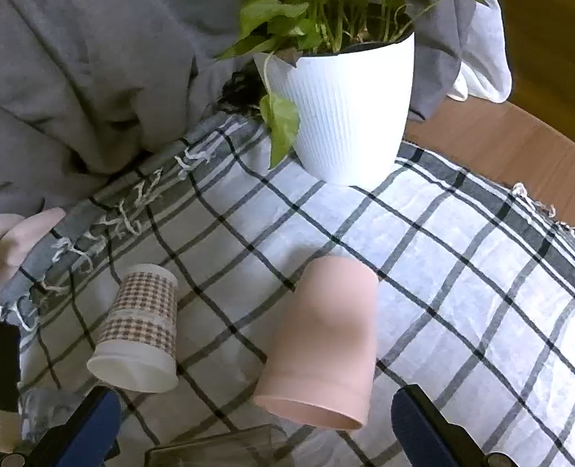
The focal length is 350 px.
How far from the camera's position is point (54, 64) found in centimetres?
24.8

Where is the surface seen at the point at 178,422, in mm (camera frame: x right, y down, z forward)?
(-85, 148, 238)

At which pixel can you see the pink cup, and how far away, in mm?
[321,343], 197 mm

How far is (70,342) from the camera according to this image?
30.0 cm

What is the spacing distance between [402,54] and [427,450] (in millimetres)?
259

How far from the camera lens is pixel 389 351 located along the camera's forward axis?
24.6 cm

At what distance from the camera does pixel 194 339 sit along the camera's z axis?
28.0 cm

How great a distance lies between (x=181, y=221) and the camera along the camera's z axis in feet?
1.199

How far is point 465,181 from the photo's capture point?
32.1 cm

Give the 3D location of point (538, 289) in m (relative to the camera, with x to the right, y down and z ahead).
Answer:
(0.220, 0.038, 0.247)

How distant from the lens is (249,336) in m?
0.274

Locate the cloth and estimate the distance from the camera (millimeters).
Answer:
[448,298], 261 millimeters

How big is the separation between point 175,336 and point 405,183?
25.8 cm

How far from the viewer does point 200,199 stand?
378mm

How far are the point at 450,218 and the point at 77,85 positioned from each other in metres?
0.375

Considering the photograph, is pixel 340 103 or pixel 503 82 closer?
pixel 340 103

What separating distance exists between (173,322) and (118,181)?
0.196 m

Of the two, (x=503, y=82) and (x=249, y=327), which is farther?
(x=503, y=82)

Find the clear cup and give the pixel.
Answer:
(45,406)
